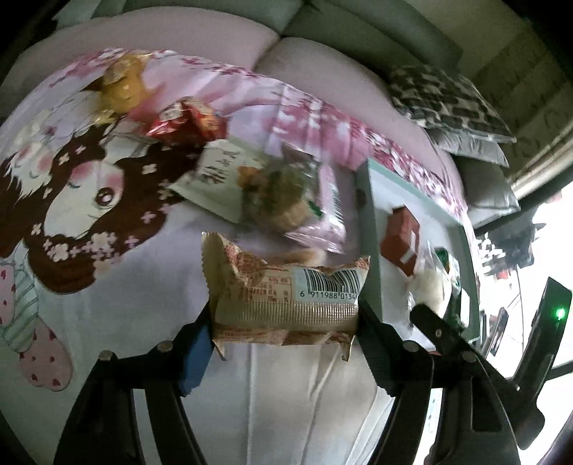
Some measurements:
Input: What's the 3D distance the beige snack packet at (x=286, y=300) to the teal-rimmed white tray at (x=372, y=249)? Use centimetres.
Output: 14.3 cm
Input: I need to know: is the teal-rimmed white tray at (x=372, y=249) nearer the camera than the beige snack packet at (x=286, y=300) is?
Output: no
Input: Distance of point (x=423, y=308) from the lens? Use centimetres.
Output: 14.6 cm
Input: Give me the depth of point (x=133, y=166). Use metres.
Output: 0.156 m
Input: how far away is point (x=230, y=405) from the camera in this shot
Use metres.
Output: 0.127 m
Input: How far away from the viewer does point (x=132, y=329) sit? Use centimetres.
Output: 11.9 cm
